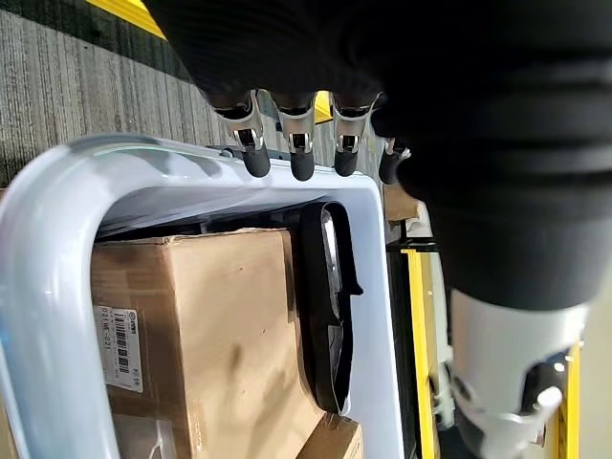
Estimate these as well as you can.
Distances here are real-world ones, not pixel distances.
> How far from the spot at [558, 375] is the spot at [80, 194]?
0.142 meters.
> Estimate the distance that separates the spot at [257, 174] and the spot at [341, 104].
0.063 meters.
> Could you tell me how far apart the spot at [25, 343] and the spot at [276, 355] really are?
0.243 meters.
